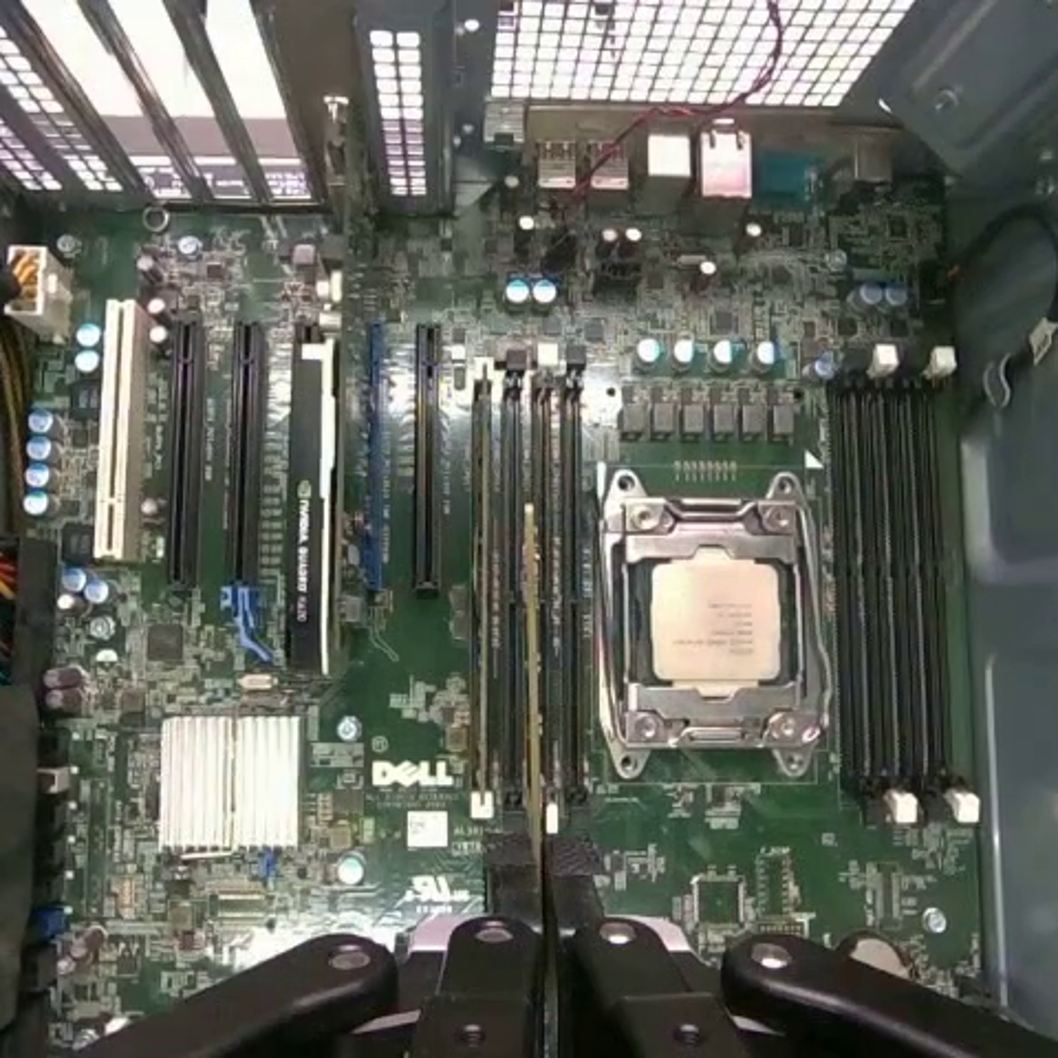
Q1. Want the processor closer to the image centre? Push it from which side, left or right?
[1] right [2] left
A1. 1

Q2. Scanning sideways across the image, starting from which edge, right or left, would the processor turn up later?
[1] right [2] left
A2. 2

